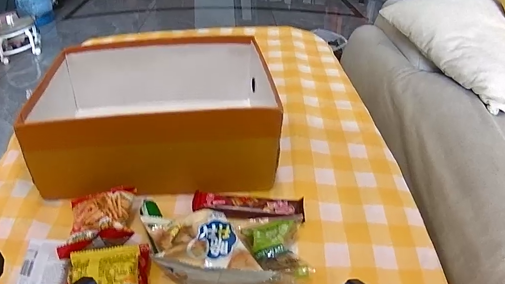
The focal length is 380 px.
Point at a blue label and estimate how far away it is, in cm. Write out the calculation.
Position in the image: (219, 236)
Edges: (208, 221), (227, 256)
Span in pixels = √((227 − 208)² + (256 − 221)²) = 40 px
Real span ≈ 3.4 cm
Depth = focal length × real span ÷ span in pixels = 380 × 3.4 ÷ 40 = 32.3 cm
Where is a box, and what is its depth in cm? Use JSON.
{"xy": [164, 113], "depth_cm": 36.9}
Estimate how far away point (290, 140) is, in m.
0.52
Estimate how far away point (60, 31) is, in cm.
206.5
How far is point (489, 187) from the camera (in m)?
0.49
